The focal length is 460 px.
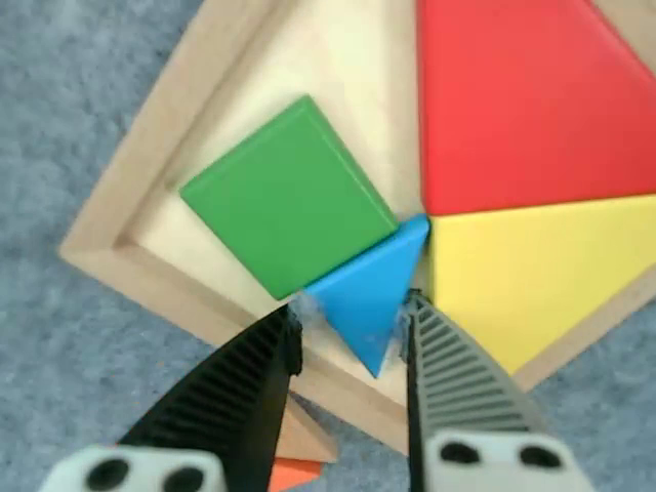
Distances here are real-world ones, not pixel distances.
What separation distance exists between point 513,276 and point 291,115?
0.207 feet

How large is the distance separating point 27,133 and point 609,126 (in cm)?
12.6

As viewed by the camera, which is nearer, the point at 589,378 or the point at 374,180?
the point at 374,180

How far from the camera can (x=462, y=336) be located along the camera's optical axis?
101 mm

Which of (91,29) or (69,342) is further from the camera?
(69,342)

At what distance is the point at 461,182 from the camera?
9.9cm

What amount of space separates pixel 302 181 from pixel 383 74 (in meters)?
0.028

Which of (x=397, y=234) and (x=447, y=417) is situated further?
(x=397, y=234)

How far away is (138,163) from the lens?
0.338 feet

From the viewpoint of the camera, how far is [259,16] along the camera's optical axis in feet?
0.300

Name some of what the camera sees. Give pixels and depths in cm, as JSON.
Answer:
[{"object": "green square", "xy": [288, 196], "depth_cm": 10.2}, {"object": "small blue triangle", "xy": [374, 292], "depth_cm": 11.3}, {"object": "tray", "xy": [114, 241], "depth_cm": 11.0}]

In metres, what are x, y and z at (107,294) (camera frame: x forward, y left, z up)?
(0.125, 0.059, -0.013)

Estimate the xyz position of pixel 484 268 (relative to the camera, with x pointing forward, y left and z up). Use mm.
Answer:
(109, -37, -5)

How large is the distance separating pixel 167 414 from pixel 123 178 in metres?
0.052

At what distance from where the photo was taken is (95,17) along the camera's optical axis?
9.5cm

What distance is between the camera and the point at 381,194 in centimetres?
10.8

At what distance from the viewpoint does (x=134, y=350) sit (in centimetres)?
13.4

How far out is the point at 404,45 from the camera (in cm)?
9.3
